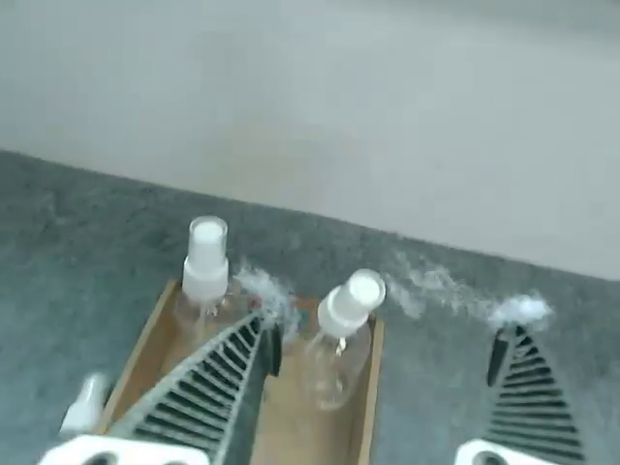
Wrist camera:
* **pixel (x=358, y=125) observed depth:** 13in
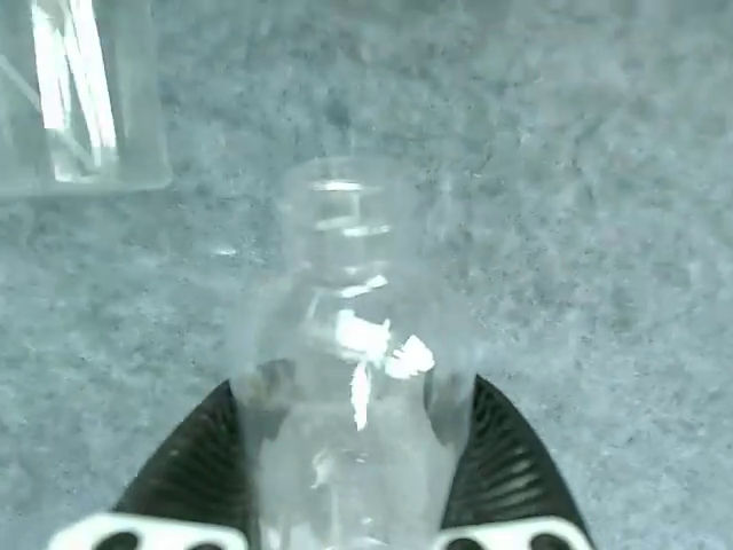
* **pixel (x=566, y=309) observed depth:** 7in
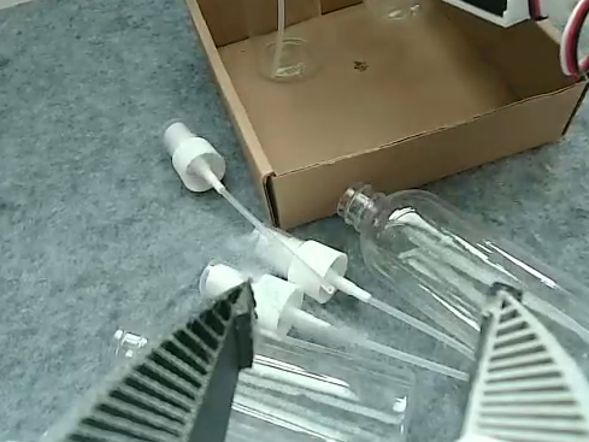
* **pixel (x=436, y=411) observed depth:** 8in
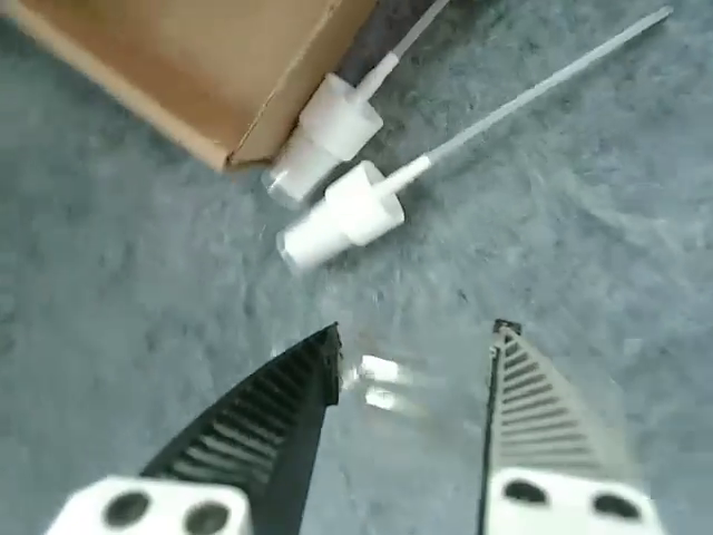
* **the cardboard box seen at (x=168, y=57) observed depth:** 7in
